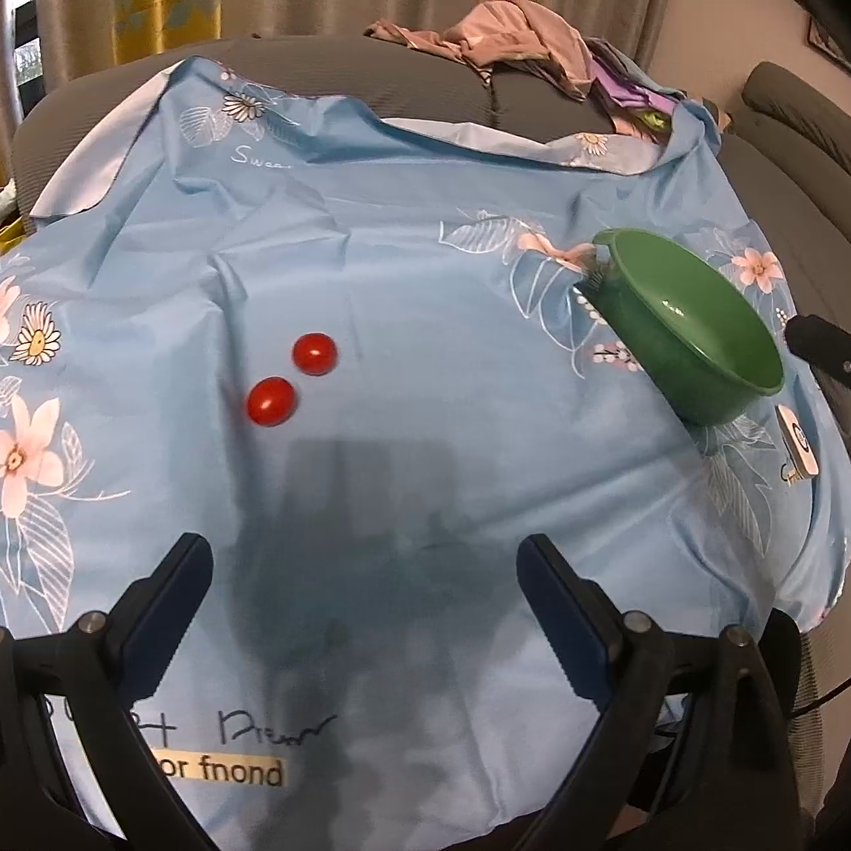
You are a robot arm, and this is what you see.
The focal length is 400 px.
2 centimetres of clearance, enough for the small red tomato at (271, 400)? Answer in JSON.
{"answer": false}

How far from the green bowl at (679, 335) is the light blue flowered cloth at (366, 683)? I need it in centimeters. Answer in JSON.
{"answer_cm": 27.5}

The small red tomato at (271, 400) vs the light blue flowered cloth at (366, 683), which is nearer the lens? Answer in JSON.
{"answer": "light blue flowered cloth"}

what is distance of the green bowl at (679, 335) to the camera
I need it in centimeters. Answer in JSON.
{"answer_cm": 20.3}

